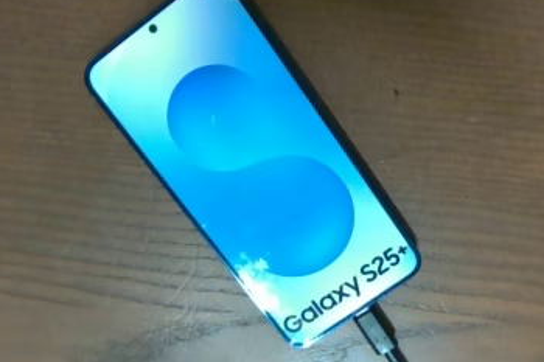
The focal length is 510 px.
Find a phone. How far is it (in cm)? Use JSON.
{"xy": [201, 87], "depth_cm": 21.2}
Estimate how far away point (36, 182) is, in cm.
22.7
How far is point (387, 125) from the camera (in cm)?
22.7
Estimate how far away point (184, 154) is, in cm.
21.8
